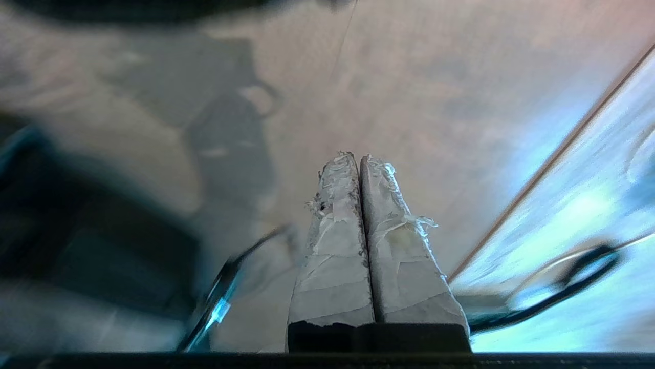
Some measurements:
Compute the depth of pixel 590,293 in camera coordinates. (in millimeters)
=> 979 millimeters.
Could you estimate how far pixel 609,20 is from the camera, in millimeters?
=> 431 millimeters.
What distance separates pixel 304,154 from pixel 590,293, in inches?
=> 40.5 inches.
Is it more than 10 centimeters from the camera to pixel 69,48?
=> Yes.
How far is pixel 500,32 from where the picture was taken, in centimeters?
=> 41.4 centimeters.
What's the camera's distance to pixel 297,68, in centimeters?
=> 40.1 centimeters.
